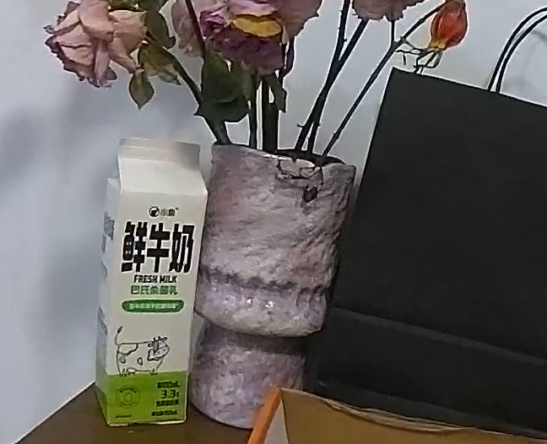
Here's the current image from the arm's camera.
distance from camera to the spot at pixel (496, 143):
18.8 in
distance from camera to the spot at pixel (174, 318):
20.5 in
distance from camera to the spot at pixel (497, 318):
19.0 in
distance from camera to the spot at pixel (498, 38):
22.5 in
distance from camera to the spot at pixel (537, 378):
18.7 in
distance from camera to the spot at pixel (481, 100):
18.9 in
